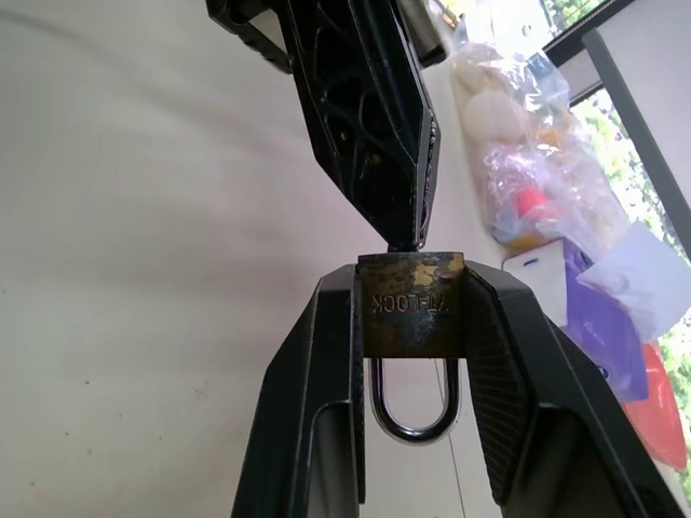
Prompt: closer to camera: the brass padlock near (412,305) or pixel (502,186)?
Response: The brass padlock near (412,305).

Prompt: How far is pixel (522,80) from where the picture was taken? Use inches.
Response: About 19.6 inches.

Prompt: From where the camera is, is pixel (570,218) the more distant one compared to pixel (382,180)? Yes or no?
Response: Yes.

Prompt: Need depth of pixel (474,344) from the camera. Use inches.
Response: About 3.2 inches.

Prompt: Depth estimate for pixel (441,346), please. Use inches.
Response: About 3.6 inches.

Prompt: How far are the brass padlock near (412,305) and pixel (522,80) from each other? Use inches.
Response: About 19.8 inches.

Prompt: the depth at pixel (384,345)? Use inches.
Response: About 3.7 inches.

